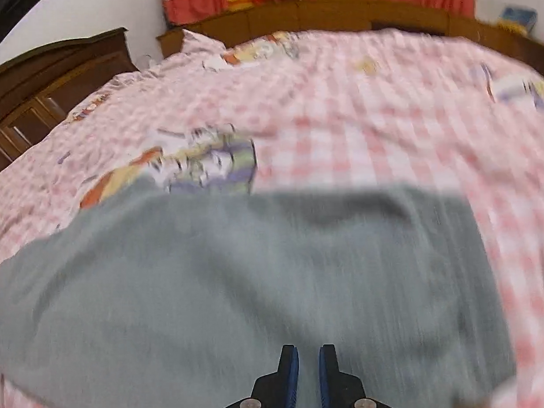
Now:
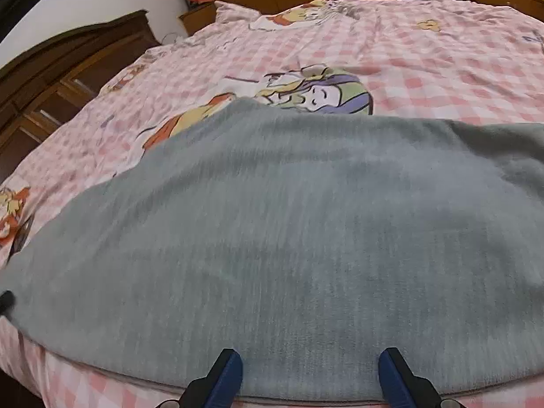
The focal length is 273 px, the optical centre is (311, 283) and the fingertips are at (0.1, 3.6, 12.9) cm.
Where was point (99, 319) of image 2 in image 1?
[38, 362]
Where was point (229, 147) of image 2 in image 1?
[121, 228]
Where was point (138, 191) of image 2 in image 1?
[62, 260]
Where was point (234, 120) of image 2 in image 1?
[132, 199]
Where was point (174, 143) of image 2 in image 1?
[91, 212]
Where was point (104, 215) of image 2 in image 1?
[42, 273]
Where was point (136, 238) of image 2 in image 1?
[57, 300]
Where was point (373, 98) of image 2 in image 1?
[257, 168]
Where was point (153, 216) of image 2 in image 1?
[67, 284]
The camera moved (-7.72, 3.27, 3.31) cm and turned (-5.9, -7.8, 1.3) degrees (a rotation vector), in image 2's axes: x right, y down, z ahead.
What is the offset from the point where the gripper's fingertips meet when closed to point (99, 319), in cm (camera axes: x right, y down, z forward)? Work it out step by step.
Same point in image 1: (38, 362)
Lens distortion: too large to triangulate
Depth by eye ≈ 14.6 cm
Right of the camera ≈ -14.8 cm
Down from the camera ≈ 2.5 cm
Offset = (right, down, depth) - fingertips = (-14.8, 2.5, 14.6) - (0.1, 3.6, 12.9) = (-14.9, -1.1, 1.7) cm
If I closed now, would that point be between the fingertips? no
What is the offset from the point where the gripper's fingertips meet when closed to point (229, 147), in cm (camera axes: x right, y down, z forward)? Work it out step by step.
Same point in image 1: (121, 228)
Lens distortion: too large to triangulate
Depth by eye ≈ 16.5 cm
Right of the camera ≈ -5.6 cm
Down from the camera ≈ -9.4 cm
Offset = (right, down, depth) - fingertips = (-5.6, -9.4, 16.5) - (0.1, 3.6, 12.9) = (-5.7, -13.0, 3.6) cm
If I closed now, would that point be between the fingertips? no
